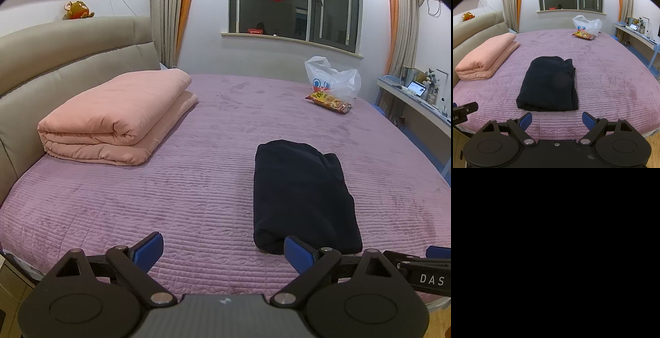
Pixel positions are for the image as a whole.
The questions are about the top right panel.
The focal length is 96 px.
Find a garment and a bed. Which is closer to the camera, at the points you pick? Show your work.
Garment: pixel (548, 84), depth ≈ 38.7 cm
Bed: pixel (608, 77), depth ≈ 50.1 cm
Depths: 38.7 < 50.1
Closer to the camera: garment
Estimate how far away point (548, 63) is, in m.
0.479
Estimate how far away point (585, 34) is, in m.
0.969
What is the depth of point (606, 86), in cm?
45.8
